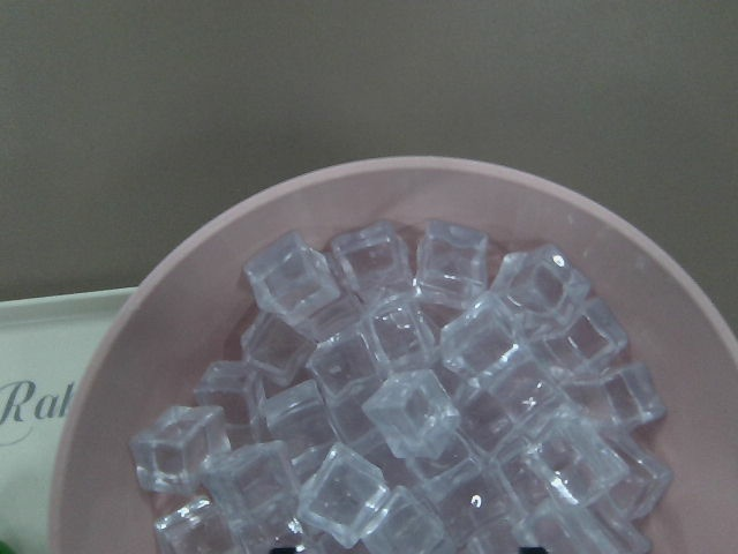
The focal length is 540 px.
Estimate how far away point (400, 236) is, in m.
0.191
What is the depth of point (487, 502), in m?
0.188
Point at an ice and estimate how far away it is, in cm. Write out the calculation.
Location: (409, 409)
Opposite edges: (388, 378), (441, 451)
Size in pixels = √((441 − 388)² + (451 − 378)²) = 90 px
Actual size ≈ 3.0 cm
Distance = focal length × actual size ÷ size in pixels = 540 × 3.0 ÷ 90 = 18.0 cm
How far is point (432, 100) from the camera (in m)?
0.255
